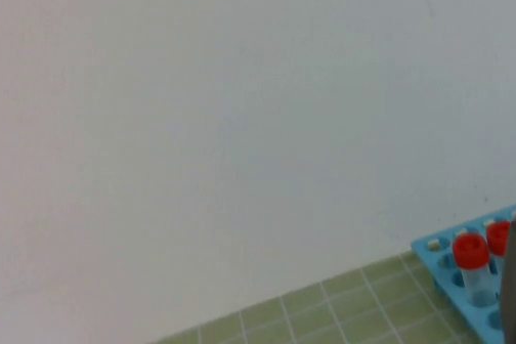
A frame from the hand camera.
| true width of the red cap at (469, 247) | 2.9 cm. |
| the red cap at (469, 247) camera distance | 56.5 cm. |
